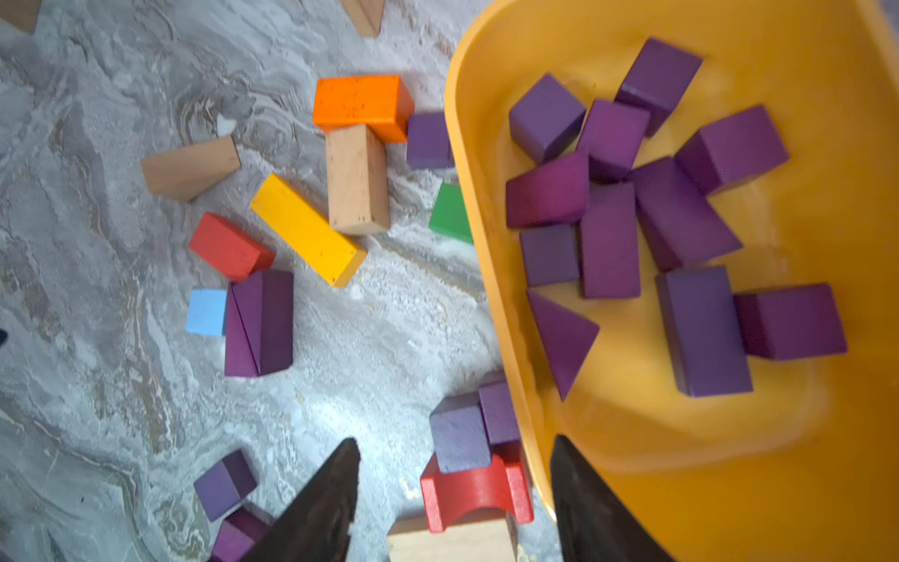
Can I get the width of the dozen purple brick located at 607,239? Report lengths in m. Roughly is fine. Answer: Just about 0.03 m.
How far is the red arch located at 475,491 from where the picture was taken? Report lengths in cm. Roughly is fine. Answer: About 18 cm from the camera.
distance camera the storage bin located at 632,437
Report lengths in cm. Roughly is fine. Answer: About 18 cm from the camera.
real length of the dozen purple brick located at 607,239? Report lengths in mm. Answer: Approximately 58 mm.
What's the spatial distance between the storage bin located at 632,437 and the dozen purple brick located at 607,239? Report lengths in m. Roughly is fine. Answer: It's about 0.10 m.
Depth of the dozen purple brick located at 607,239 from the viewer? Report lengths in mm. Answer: Roughly 172 mm.
